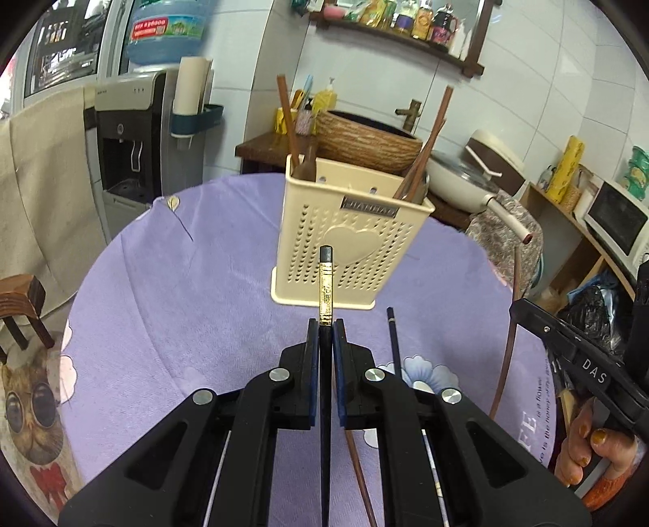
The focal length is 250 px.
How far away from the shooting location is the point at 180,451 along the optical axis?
0.042m

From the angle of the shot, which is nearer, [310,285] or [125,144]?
[310,285]

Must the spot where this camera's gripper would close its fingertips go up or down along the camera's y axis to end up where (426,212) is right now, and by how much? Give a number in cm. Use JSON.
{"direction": "up", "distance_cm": 8.1}

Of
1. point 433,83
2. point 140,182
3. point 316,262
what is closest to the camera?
point 316,262

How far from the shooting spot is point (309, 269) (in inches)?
10.22

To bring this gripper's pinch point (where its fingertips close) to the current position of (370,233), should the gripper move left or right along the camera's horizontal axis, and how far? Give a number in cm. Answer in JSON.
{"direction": "right", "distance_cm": 4.3}

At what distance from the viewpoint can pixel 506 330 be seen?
326 millimetres

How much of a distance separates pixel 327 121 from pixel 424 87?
1.816 feet

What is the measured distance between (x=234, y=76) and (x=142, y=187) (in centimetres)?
48.3

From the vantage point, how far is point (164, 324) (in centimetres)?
22.0

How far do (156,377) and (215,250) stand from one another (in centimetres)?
19.0

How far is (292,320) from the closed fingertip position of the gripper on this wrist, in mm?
149

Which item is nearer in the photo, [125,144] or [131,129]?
[131,129]

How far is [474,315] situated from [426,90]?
989mm

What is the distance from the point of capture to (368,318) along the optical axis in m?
0.300

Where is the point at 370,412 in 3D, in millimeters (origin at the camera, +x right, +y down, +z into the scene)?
(14, 46, 65)

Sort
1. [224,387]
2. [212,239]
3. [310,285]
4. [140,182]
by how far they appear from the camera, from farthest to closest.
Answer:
1. [140,182]
2. [212,239]
3. [310,285]
4. [224,387]

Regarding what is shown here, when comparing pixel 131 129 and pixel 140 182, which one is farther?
pixel 140 182

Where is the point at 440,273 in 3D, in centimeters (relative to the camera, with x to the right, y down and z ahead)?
(20.5, 2.0, 40.7)

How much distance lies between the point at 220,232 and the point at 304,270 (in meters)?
0.170

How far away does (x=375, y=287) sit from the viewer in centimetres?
29.0

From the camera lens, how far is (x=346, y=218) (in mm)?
216

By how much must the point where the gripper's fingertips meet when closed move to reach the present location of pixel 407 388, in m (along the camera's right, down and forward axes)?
(0.027, 0.006, -0.061)

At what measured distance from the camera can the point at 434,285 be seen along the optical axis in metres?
0.379

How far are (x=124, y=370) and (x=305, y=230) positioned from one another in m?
0.228

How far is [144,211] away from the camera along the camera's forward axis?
2.062 ft

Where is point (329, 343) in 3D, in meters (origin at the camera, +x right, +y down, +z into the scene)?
(0.002, 0.039, 0.113)
